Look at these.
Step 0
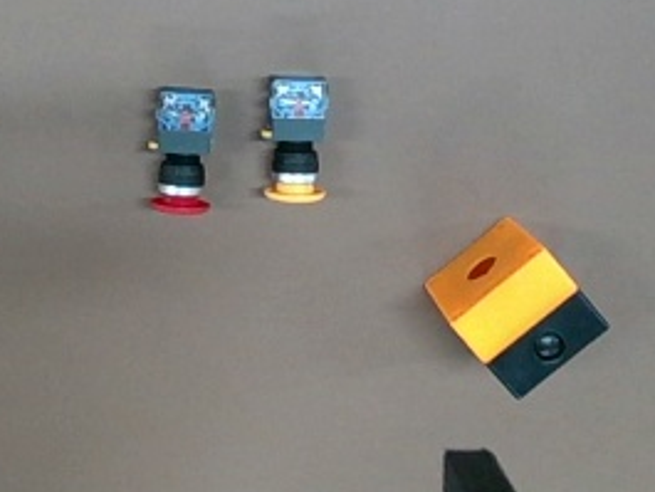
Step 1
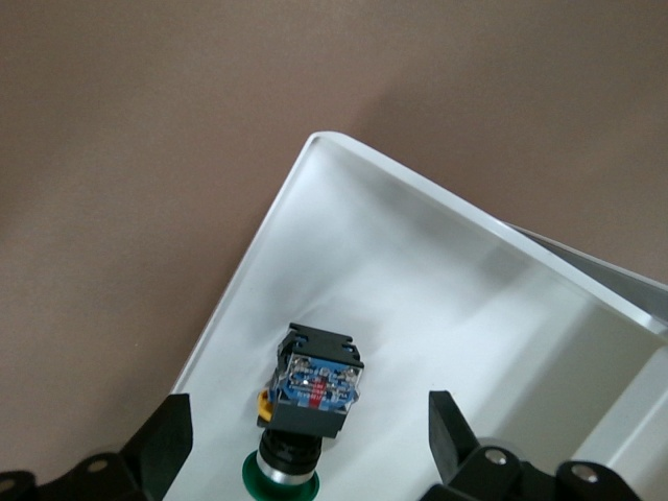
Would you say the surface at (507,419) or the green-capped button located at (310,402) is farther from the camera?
surface at (507,419)
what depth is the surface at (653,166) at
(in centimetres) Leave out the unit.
28.5
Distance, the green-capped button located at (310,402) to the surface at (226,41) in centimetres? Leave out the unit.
19.7
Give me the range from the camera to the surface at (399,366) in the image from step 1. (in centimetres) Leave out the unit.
24.0
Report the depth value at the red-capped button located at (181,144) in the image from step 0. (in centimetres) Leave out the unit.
57.7
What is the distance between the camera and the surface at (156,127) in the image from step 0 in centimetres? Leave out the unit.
57.4
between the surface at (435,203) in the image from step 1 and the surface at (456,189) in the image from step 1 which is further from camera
surface at (456,189) in the image from step 1
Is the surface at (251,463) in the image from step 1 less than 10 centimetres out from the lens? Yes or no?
No.
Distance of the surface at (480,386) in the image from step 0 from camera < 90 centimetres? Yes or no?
Yes.
